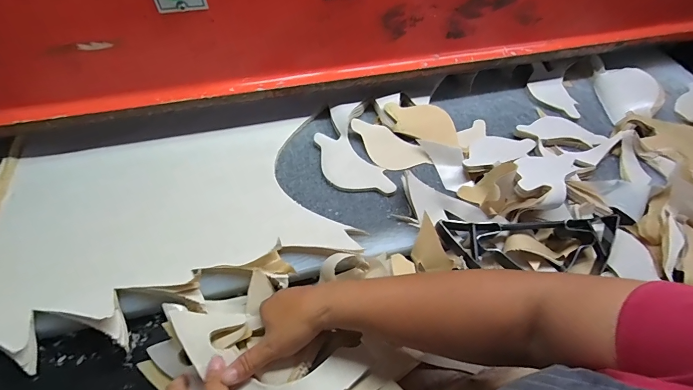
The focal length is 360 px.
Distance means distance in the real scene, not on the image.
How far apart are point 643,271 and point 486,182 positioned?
0.26 metres

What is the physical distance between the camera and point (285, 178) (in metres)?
0.58

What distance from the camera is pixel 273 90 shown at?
57.7 cm

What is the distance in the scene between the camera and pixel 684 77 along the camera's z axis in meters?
0.67

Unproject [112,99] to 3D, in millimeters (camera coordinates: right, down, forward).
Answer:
(-340, -141, 533)

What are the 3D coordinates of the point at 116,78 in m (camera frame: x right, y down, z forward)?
(-0.323, -0.165, 0.514)

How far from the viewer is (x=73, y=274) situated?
494 mm

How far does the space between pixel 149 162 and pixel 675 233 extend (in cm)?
84.6

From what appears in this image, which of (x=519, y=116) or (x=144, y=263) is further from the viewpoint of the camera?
(x=519, y=116)

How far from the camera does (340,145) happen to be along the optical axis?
0.60 meters

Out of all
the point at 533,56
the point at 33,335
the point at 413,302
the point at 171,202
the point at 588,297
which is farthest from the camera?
the point at 533,56

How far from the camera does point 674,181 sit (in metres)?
0.54

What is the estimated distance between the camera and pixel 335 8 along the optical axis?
0.50m

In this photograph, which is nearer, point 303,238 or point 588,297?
point 588,297

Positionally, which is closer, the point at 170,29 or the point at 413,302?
the point at 413,302

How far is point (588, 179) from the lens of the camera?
57.0cm

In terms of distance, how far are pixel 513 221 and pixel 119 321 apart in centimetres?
53.0

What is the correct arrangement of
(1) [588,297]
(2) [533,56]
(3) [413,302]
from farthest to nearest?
(2) [533,56] → (3) [413,302] → (1) [588,297]

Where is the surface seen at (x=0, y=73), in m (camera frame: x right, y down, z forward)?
(-0.440, -0.156, 0.472)

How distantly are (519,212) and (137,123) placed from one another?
0.60m

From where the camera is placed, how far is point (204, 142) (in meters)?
0.66

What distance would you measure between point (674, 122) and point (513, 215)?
1.374ft

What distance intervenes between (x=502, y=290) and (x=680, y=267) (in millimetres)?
388
